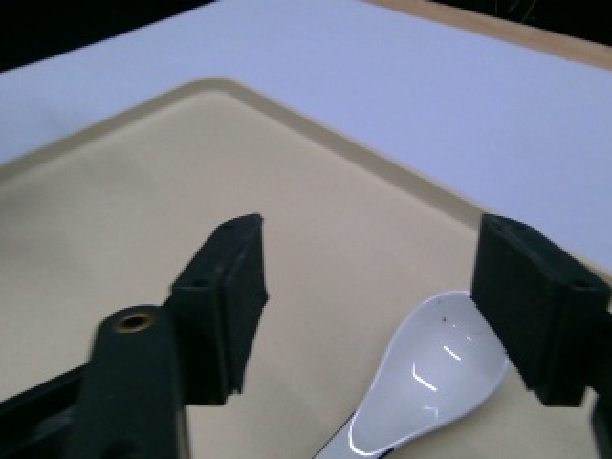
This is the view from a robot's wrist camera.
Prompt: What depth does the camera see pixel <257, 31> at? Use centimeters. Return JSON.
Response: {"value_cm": 44.4}

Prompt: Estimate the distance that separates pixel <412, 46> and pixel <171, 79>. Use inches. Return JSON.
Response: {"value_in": 8.9}

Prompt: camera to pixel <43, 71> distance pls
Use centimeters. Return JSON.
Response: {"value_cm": 42.6}

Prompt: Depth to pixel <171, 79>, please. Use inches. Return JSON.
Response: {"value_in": 15.2}

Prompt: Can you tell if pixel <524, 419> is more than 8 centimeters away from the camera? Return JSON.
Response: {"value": true}

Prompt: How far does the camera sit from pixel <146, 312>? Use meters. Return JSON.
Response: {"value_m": 0.072}

